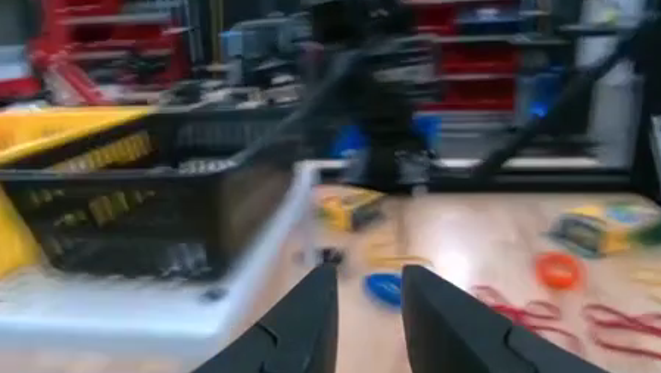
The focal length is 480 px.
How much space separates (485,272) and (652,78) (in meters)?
0.377

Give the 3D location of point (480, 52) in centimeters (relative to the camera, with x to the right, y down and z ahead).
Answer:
(116.1, -103.4, 373.4)

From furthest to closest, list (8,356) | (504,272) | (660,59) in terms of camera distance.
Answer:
(660,59), (504,272), (8,356)

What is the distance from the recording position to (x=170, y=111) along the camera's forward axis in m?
0.325

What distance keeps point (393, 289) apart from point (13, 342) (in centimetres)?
31.6

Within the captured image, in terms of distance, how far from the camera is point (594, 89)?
64.2cm

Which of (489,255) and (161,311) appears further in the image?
(489,255)

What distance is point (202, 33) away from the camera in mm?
4136

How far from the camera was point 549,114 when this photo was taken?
66.6 cm

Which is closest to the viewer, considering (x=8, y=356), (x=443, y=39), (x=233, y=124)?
(x=233, y=124)

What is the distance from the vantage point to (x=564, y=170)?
2.361 feet

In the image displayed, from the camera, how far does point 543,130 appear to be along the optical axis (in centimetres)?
67.3

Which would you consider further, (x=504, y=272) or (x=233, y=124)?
(x=504, y=272)

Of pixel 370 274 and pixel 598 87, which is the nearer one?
pixel 370 274

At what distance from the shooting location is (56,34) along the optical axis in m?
0.640

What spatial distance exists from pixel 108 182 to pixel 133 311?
0.173ft

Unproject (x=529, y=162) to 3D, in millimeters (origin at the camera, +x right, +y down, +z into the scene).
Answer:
(313, -37, 755)

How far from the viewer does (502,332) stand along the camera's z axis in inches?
2.77

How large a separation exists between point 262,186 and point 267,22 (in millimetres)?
2961

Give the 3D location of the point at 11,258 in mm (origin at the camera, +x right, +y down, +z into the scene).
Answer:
(-156, 35, 229)

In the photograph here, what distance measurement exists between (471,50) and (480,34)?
5.29 inches

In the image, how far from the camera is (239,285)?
0.207 metres

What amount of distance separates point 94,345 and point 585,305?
1.296 ft
